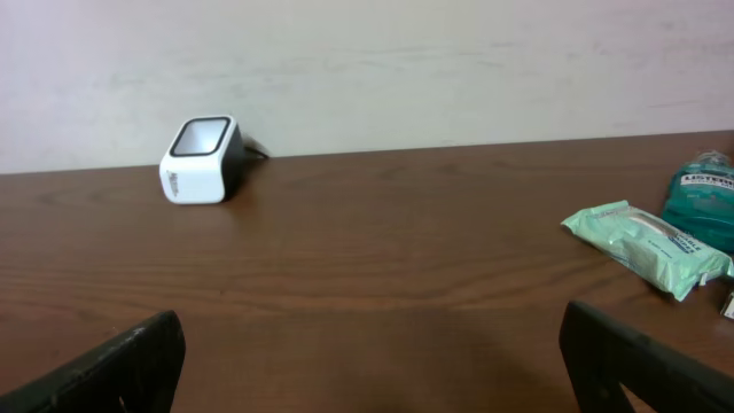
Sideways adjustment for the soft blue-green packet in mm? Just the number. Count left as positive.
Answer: -246
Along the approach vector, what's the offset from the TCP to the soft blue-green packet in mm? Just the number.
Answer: 193
